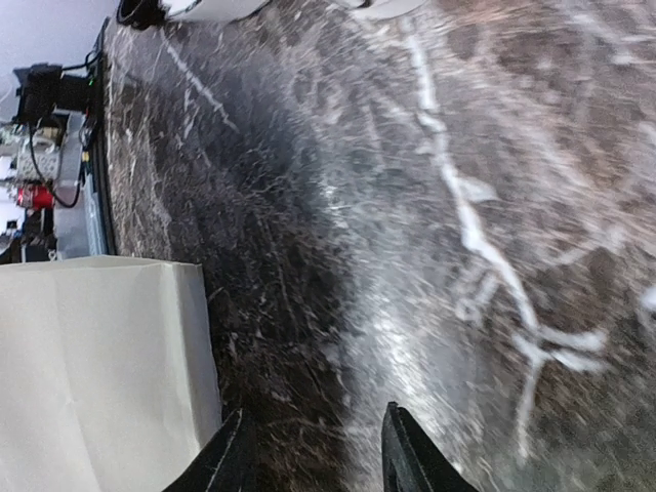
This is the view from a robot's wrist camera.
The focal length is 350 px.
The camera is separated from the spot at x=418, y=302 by 13cm.
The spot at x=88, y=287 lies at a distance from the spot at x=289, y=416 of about 12cm.
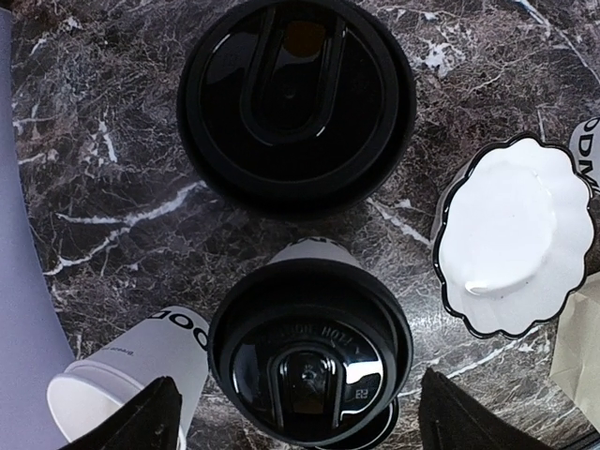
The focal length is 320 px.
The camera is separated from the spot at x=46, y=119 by 23cm.
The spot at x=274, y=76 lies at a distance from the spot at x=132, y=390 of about 16cm.
